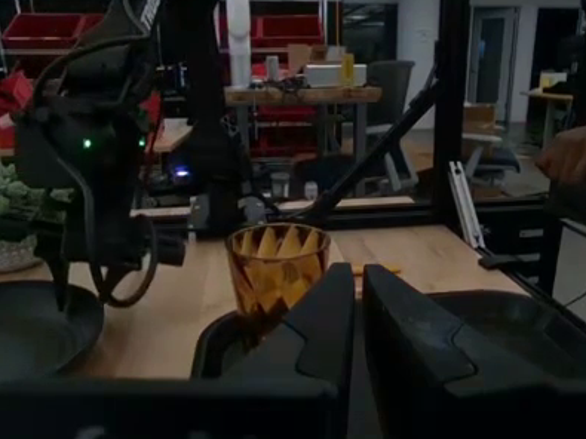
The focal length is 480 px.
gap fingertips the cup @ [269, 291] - 29.8 centimeters
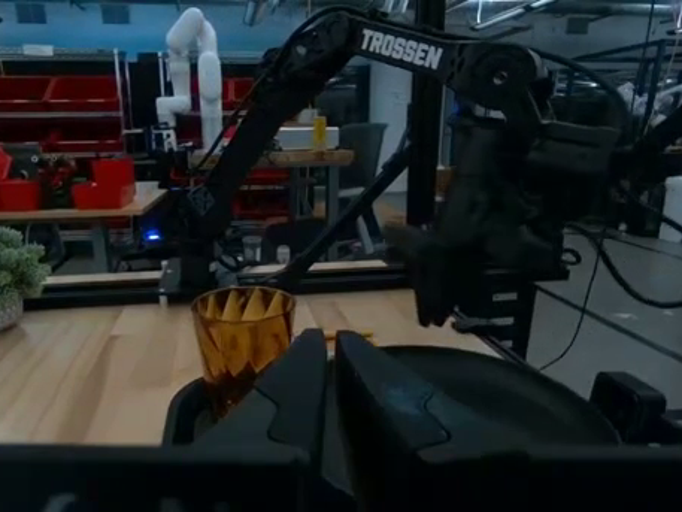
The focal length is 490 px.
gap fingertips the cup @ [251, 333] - 28.6 centimeters
